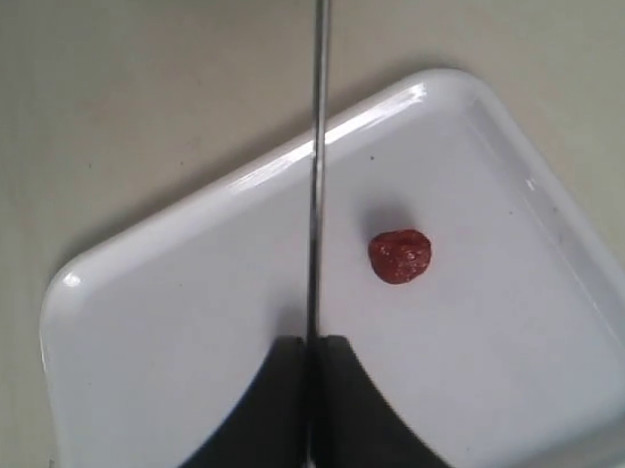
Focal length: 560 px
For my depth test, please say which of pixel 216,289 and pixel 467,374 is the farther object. Pixel 216,289
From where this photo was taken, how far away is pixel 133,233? Around 301 mm
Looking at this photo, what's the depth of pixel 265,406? Around 87 mm
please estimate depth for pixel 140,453 Around 267 mm
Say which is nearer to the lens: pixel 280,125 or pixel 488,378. Pixel 488,378
